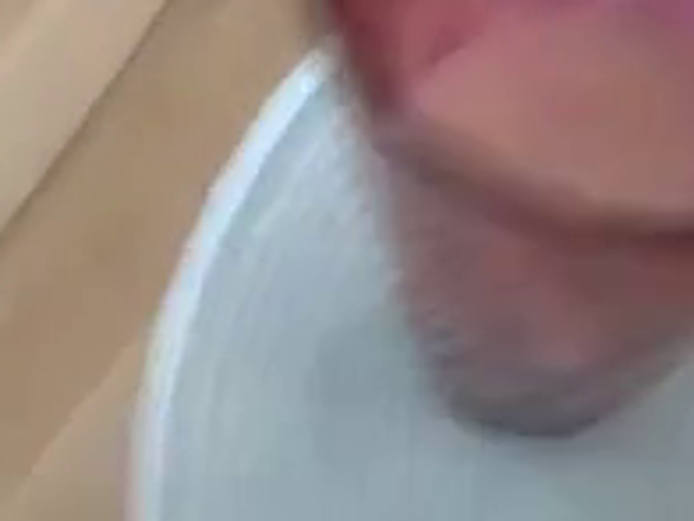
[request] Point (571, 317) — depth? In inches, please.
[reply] 6.7 in
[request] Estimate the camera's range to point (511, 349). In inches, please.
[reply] 7.8 in
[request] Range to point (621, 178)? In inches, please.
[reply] 5.5 in
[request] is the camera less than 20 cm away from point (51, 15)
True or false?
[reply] false
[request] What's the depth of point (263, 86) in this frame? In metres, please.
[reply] 0.324 m
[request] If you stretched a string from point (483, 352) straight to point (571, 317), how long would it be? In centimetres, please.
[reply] 4.3 cm
